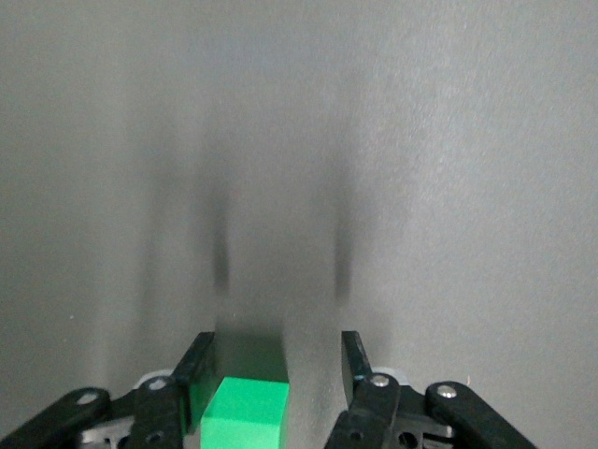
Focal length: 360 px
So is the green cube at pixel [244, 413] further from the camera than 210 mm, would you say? No.
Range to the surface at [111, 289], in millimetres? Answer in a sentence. The surface at [111, 289] is at a depth of 190 mm.
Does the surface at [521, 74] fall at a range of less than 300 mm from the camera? Yes.
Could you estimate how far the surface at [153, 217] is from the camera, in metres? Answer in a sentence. Looking through the camera, the surface at [153, 217] is about 0.184 m away.
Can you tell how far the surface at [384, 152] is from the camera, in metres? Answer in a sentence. From the lens, the surface at [384, 152] is about 0.172 m away.
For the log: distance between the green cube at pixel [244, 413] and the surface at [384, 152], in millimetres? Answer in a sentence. The green cube at pixel [244, 413] and the surface at [384, 152] sit about 136 mm from each other.
